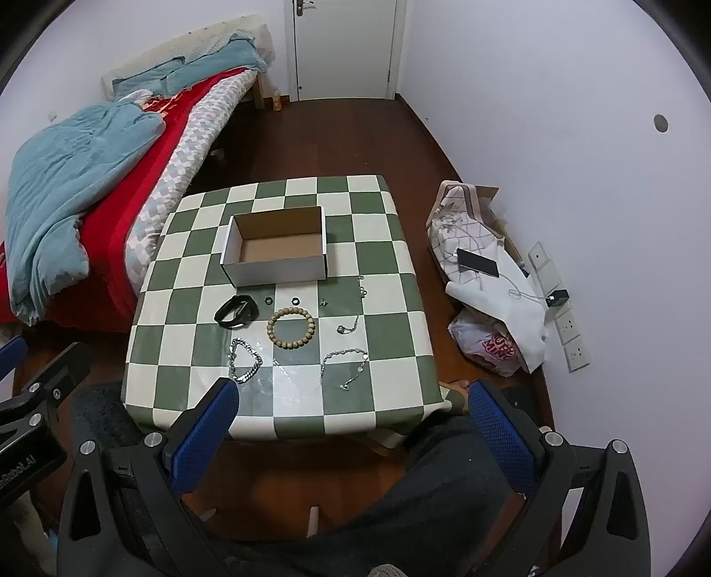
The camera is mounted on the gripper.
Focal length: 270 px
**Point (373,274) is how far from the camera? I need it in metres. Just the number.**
0.497

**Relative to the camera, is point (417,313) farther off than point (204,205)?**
No.

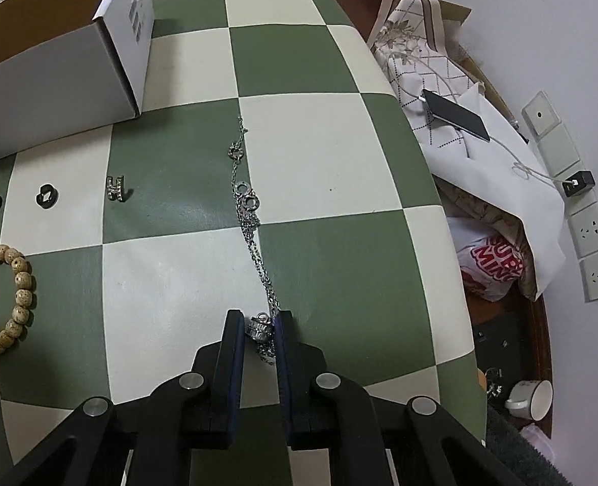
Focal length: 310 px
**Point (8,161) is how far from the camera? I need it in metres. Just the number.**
0.130

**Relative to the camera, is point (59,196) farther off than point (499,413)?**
No.

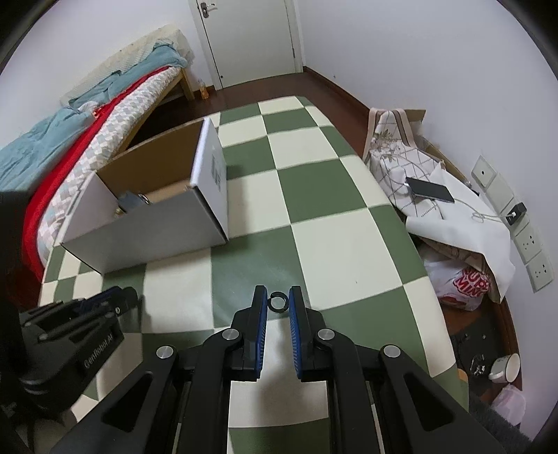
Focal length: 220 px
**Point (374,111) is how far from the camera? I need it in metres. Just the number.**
0.529

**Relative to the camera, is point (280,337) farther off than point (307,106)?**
No.

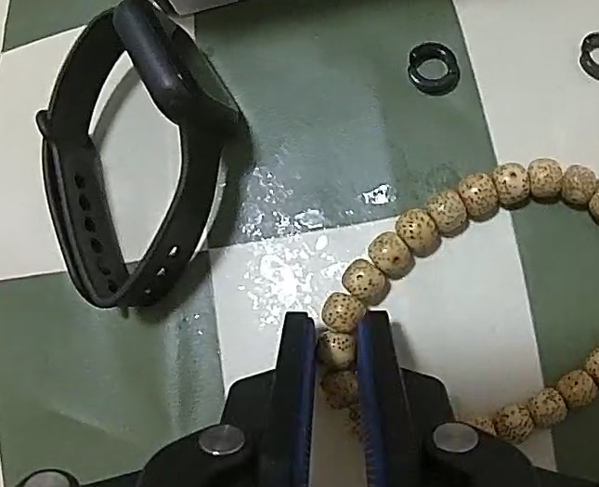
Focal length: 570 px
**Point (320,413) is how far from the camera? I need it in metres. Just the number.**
0.130

